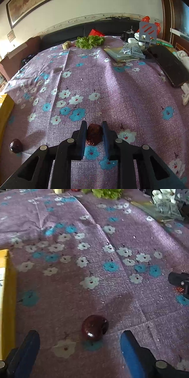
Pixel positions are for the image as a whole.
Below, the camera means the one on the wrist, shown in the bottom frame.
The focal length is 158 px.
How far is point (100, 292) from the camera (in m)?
0.211
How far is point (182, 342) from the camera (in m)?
0.164
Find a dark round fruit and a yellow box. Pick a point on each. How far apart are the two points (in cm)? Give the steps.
Dark round fruit: pixel (95, 326), depth ~ 16.2 cm
Yellow box: pixel (8, 299), depth ~ 17.2 cm
Difference across the image ~ 10.3 cm
Depth difference = 17.2 - 16.2 = 1.0 cm
Total distance = sqrt(difference across the image**2 + depth difference**2) = sqrt(10.3**2 + 1.0**2) = 10.3 cm
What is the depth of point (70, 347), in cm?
16.8
